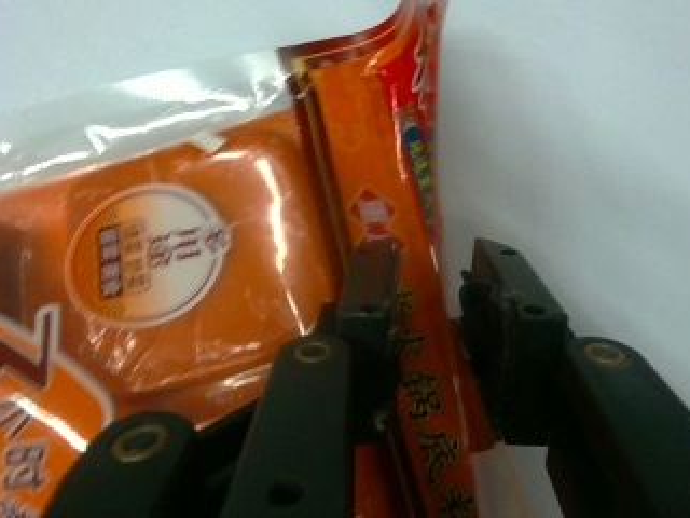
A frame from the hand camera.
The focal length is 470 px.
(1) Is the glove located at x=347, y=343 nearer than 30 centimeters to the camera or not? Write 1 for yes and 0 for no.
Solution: I can't tell, because I don't see any glove.
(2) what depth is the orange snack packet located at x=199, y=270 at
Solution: Depth: 10.8 centimeters.
